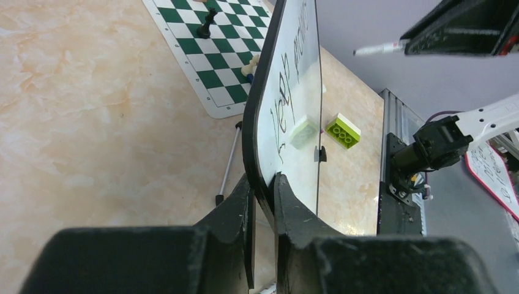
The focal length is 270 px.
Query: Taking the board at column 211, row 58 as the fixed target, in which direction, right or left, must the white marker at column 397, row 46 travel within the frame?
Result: left
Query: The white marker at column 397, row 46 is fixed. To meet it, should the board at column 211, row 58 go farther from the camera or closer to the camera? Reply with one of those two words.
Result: closer
